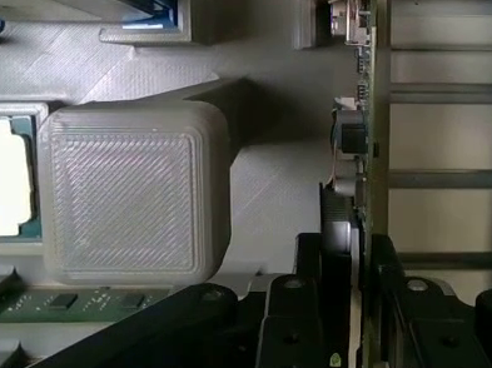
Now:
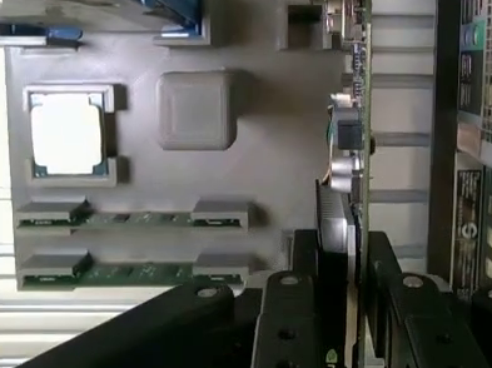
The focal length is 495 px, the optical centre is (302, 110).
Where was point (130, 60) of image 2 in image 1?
[77, 65]
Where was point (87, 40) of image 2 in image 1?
[11, 35]
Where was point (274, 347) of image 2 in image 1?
on the gripper
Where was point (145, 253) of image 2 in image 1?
hidden
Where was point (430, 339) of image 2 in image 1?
on the gripper
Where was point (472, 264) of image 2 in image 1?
out of view
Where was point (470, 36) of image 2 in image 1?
out of view
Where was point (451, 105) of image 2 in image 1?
out of view
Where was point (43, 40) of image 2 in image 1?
out of view
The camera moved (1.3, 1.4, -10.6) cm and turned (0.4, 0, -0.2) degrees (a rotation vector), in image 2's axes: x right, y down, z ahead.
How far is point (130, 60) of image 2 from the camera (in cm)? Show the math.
Same point in image 1: (77, 65)
Lens distortion: small
Corrected for the turn = (77, 65) rotated by (-0.4, 0, 0.2) degrees = (77, 68)
Shift in x = 77 - 130 = -53 px
Pixels from centre = 77 - 302 = -225 px
Depth = (focal length · move right - pixels from centre · move ahead) / shift = (495 · 1.3 - (-225) · (-10.6)) / (-53) = (643.5 - 2385) / (-53) = -1741.5 / (-53) = 32.9 cm
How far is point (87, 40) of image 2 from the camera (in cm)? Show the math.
Same point in image 1: (11, 35)
Lens distortion: small
Corrected for the turn = (11, 35) rotated by (-0.4, 0, 0.2) degrees = (12, 38)
Shift in x = 12 - 87 = -75 px
Pixels from centre = 12 - 302 = -290 px
Depth = (focal length · move right - pixels from centre · move ahead) / shift = (495 · 1.3 - (-290) · (-10.6)) / (-75) = (643.5 - 3074) / (-75) = -2430.5 / (-75) = 32.4 cm
